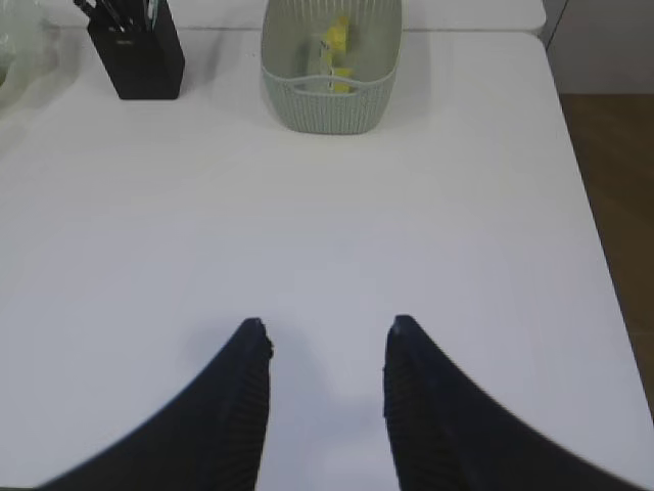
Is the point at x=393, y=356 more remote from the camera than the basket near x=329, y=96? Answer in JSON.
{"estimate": false}
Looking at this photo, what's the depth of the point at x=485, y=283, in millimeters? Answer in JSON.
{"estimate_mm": 501}
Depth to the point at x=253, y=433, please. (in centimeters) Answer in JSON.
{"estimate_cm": 9.6}
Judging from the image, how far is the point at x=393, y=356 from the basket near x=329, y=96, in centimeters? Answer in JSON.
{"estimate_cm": 45.6}
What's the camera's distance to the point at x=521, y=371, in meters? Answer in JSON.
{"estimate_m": 0.456}
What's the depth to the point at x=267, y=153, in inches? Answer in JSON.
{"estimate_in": 23.2}
